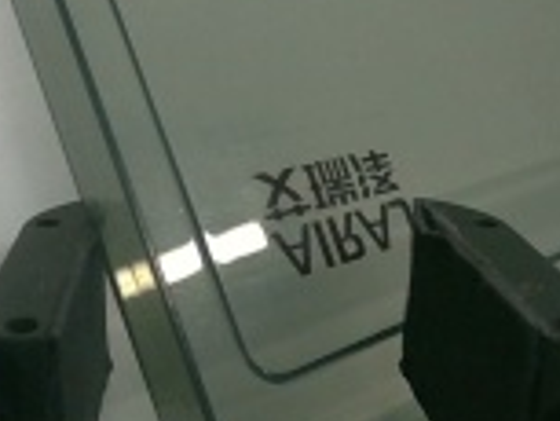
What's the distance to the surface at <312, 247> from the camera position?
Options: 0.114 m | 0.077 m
0.114 m
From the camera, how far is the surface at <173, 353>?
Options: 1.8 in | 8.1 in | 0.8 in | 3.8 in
3.8 in
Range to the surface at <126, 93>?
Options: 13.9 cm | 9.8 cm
9.8 cm
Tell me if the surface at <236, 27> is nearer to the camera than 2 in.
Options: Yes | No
No
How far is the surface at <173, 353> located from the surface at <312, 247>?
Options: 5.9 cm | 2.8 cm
2.8 cm
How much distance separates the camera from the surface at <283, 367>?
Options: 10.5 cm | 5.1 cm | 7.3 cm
10.5 cm
